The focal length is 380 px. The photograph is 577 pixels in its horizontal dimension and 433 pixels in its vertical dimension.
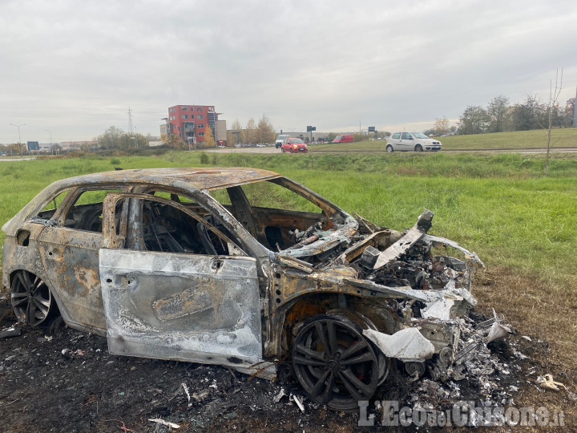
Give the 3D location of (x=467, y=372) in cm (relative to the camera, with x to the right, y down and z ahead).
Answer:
(145, 126, 311)

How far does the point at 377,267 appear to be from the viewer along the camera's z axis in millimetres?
3141

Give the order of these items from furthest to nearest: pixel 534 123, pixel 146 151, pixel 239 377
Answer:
pixel 146 151
pixel 534 123
pixel 239 377

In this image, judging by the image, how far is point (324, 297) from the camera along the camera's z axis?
9.82ft

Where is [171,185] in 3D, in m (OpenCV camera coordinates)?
(-0.99, -0.26, 3.28)

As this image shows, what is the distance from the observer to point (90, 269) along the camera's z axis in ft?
11.0

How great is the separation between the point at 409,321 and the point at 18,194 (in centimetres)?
1540

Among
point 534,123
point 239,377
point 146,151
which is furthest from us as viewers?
point 146,151

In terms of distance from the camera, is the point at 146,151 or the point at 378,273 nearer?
the point at 378,273

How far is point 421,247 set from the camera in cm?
405

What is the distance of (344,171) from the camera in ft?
60.0

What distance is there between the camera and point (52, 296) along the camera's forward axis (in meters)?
3.90

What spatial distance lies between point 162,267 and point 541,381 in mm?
3159

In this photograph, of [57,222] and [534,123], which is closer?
[57,222]

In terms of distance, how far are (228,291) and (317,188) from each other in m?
9.75

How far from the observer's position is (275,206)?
391 inches

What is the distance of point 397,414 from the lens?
2713 mm

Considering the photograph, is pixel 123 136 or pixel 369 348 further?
pixel 123 136

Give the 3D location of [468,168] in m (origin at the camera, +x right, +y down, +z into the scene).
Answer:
(7.34, -1.95, 15.66)

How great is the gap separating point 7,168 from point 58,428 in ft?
99.4

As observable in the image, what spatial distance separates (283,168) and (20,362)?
18622 mm

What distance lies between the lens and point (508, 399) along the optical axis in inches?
114

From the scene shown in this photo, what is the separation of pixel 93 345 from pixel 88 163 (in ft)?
97.1
